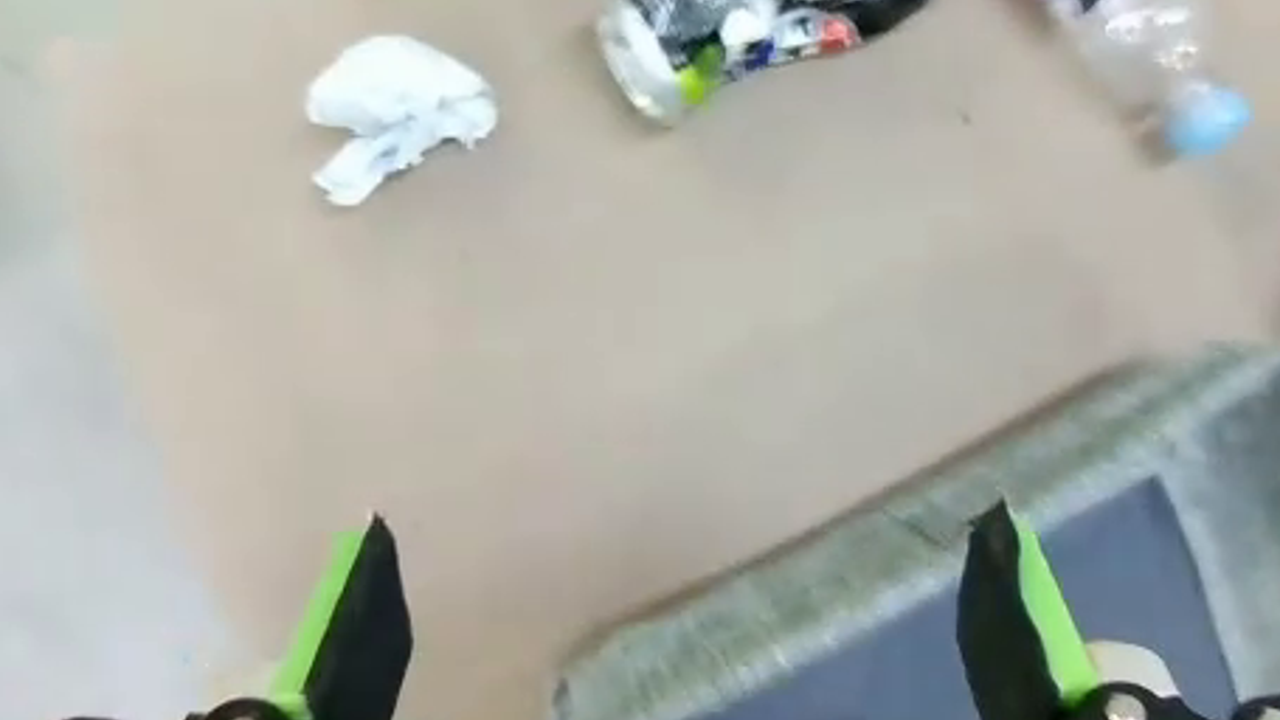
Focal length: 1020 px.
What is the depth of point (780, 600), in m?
0.286
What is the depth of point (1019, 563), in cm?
11.9
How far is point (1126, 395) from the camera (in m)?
0.320
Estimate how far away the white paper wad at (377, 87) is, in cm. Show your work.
True span ≈ 4.7 cm
Edges: (354, 43), (417, 163)
Span in the image = √((417 − 354)² + (163 − 43)²) = 136 px
Distance = focal length × true span / span in the image = 1020 × 4.7 / 136 = 35.2 cm
